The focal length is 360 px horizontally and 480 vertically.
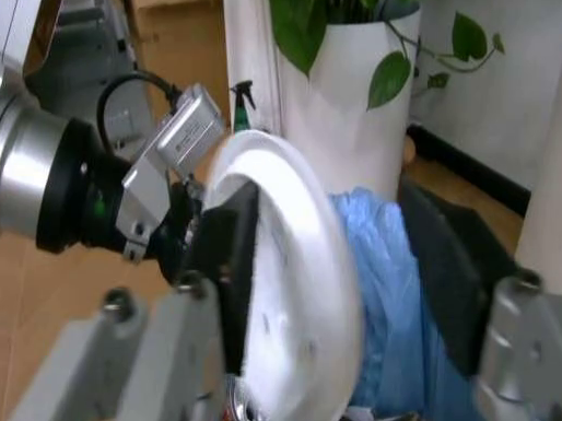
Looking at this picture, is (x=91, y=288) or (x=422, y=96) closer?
(x=91, y=288)

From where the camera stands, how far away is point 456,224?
10.7cm

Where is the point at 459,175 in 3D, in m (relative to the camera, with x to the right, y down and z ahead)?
(0.583, -0.085, 1.121)

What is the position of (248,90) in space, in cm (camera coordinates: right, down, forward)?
(-10.4, -29.7, 116.4)

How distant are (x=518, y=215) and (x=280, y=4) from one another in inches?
30.89

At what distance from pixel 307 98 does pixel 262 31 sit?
36.0cm

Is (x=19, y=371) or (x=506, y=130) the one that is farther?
(x=506, y=130)

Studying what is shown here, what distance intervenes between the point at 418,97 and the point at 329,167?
499 millimetres

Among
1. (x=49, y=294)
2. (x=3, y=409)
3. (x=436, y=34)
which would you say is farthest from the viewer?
(x=436, y=34)

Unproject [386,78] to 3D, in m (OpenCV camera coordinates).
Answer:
(0.200, -0.187, 0.656)

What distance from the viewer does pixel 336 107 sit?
33.71 inches

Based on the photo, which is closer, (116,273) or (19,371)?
(19,371)

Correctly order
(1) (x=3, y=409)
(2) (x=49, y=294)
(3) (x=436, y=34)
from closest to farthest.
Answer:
(1) (x=3, y=409) < (2) (x=49, y=294) < (3) (x=436, y=34)

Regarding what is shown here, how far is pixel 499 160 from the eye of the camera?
1.00 m

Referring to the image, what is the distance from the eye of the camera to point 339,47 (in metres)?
0.78

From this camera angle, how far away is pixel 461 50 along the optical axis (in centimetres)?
62.0

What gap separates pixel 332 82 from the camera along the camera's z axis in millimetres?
828

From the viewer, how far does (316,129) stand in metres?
0.91

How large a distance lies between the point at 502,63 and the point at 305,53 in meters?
0.59

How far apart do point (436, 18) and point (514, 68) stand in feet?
0.92

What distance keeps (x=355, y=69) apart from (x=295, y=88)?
0.592ft

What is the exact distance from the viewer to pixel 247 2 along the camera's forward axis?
3.675ft

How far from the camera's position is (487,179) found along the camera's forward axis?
3.407ft
